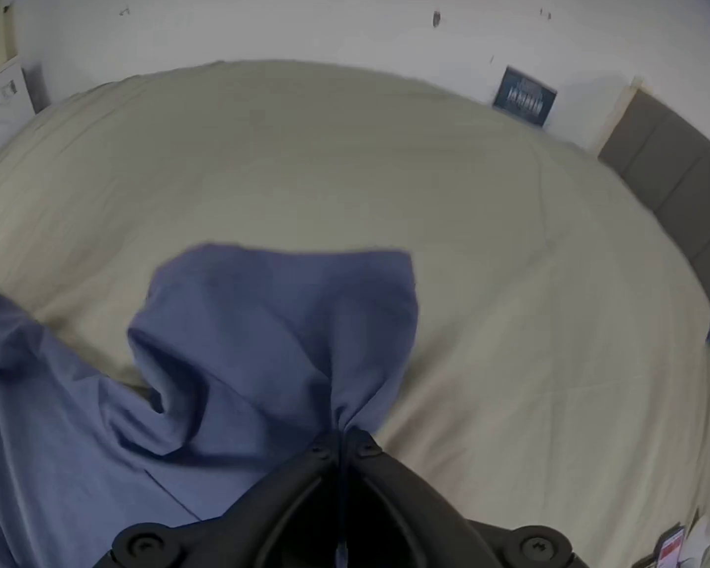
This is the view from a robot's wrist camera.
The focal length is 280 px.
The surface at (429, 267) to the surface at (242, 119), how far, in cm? approximately 28.1 centimeters
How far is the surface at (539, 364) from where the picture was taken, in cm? approximately 15.5 centimeters
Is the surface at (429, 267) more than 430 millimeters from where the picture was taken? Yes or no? no
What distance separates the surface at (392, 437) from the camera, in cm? approximately 12.1 centimeters
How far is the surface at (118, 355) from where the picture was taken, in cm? approximately 11.7 centimeters
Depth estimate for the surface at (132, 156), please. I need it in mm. approximately 227 millimeters
